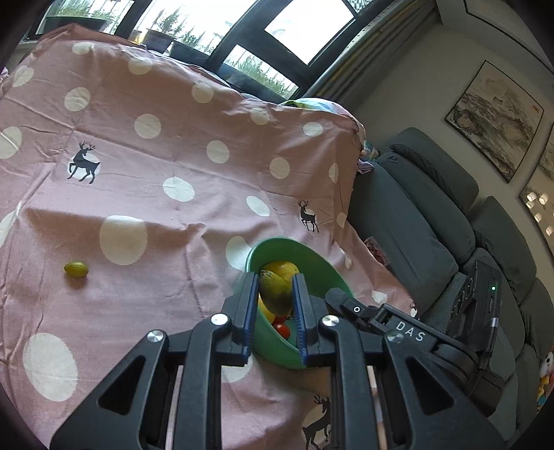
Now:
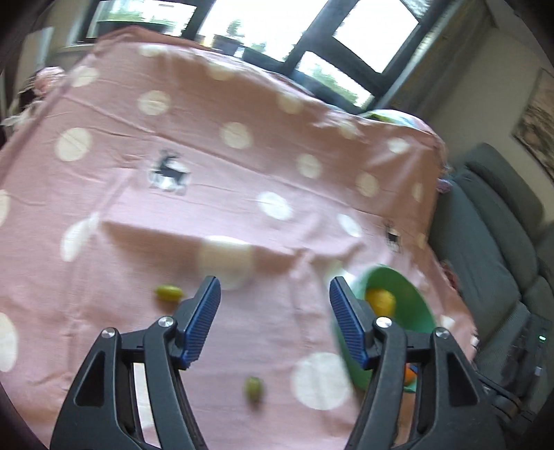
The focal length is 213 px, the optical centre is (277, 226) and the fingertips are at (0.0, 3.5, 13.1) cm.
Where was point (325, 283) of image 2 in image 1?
[226, 258]
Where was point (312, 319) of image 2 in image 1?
[207, 290]
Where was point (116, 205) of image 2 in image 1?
[36, 194]
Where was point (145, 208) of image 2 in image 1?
[60, 195]
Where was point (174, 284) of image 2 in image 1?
[80, 261]
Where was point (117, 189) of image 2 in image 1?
[38, 181]
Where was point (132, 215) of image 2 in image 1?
[49, 202]
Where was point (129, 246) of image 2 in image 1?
[45, 229]
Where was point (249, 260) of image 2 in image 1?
[143, 236]
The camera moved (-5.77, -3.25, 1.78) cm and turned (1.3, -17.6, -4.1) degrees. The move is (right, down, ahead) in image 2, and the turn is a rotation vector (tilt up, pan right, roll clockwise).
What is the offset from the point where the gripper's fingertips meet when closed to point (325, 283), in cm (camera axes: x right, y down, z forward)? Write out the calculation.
Same point in image 1: (226, 258)
Lens distortion: too large to triangulate
Estimated depth ≈ 30.7 cm
Right of the camera ≈ 7.2 cm
Down from the camera ≈ 8.6 cm
Offset = (right, down, depth) - fingertips = (7.2, 8.6, 30.7) - (0.0, 3.5, 13.1) = (7.2, 5.1, 17.6) cm
Would the fingertips close on that exact spot? no
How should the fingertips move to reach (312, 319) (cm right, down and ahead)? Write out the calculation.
Same point in image 1: (207, 290)
Lens distortion: too large to triangulate
Estimated depth ≈ 23.5 cm
Right of the camera ≈ 4.2 cm
Down from the camera ≈ 11.1 cm
Offset = (right, down, depth) - fingertips = (4.2, 11.1, 23.5) - (0.0, 3.5, 13.1) = (4.2, 7.6, 10.4) cm
Would the fingertips close on that exact spot? no
